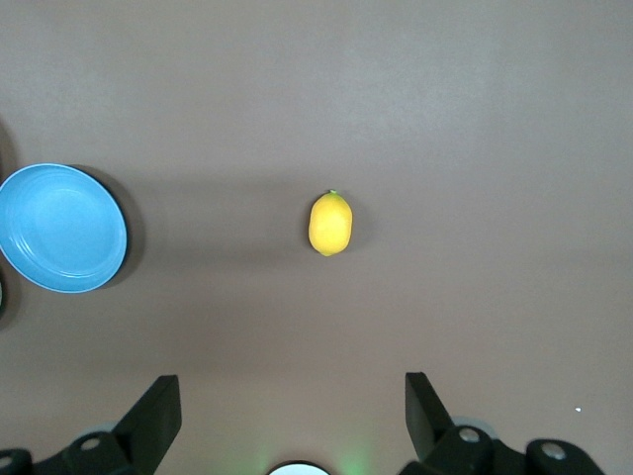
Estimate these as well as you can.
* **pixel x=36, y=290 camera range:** 24 in
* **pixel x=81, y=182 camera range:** 22 in
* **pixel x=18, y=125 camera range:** 22 in
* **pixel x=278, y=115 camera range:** 21 in
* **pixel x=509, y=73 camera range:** 20 in
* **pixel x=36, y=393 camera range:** 26 in
